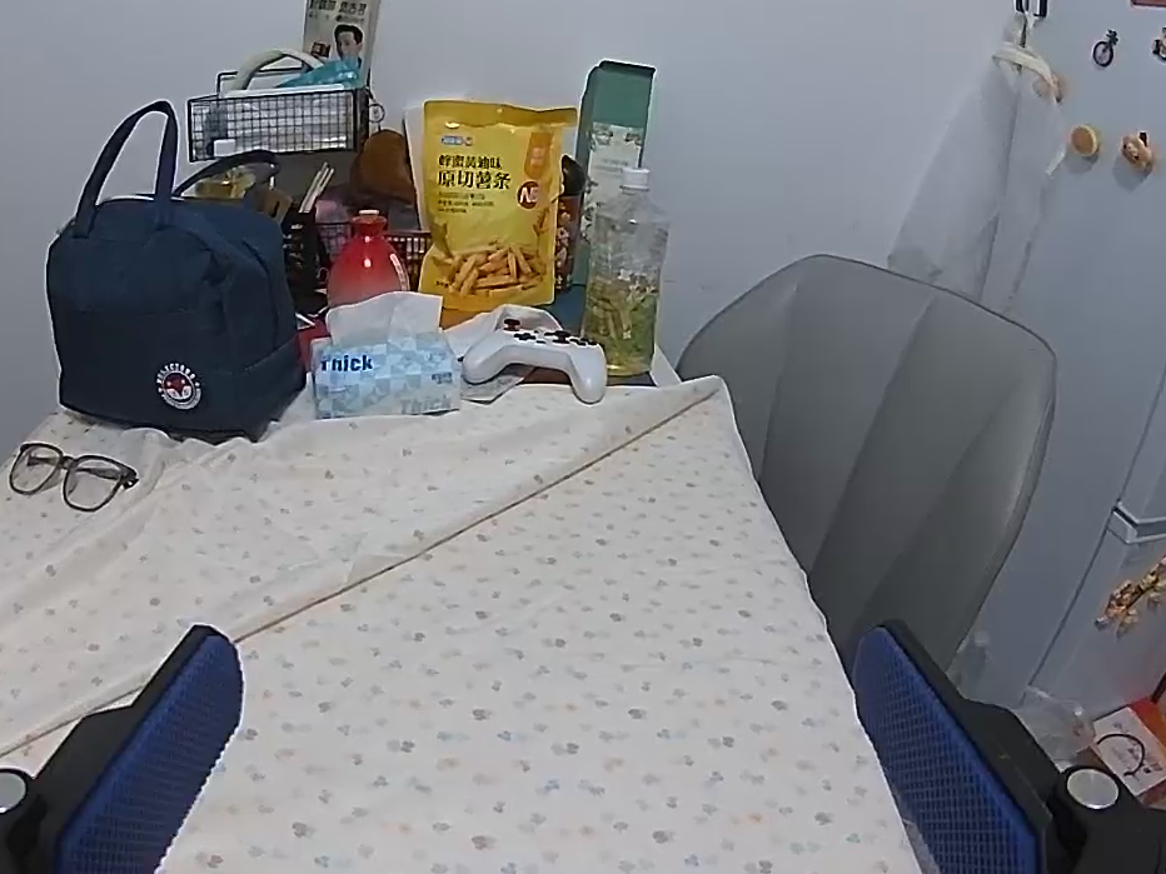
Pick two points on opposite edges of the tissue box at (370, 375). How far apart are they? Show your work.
Actual size ≈ 13.6 cm
Edge pixels: (313, 379), (459, 371)
Size in the image = √((459 − 313)² + (379 − 371)²) = 146 px
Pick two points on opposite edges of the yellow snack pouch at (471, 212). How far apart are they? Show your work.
Actual size ≈ 18.0 cm
Edge pixels: (422, 208), (555, 219)
Size in the image = √((555 − 422)² + (219 − 208)²) = 133 px
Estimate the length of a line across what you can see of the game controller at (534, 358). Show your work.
Actual size ≈ 14.7 cm
Edge pixels: (470, 348), (606, 371)
Size in the image = √((606 − 470)² + (371 − 348)²) = 138 px
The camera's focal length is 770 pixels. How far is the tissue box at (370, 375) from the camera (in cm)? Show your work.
Depth = focal length × actual size ÷ size in the image = 770 × 13.6 ÷ 146 = 71.7 cm
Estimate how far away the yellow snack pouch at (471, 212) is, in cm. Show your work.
Depth = focal length × actual size ÷ size in the image = 770 × 18.0 ÷ 133 = 104.2 cm
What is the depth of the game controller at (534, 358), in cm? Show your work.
Depth = focal length × actual size ÷ size in the image = 770 × 14.7 ÷ 138 = 82.0 cm
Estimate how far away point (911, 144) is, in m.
1.204
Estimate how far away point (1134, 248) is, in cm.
90.9
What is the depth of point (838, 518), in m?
0.846
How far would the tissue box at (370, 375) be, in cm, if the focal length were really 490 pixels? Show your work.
Depth = focal length × actual size ÷ size in the image = 490 × 13.6 ÷ 146 = 45.6 cm
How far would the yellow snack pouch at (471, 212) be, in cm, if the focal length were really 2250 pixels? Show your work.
Depth = focal length × actual size ÷ size in the image = 2250 × 18.0 ÷ 133 = 304.5 cm
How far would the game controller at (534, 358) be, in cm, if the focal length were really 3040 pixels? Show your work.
Depth = focal length × actual size ÷ size in the image = 3040 × 14.7 ÷ 138 = 323.8 cm
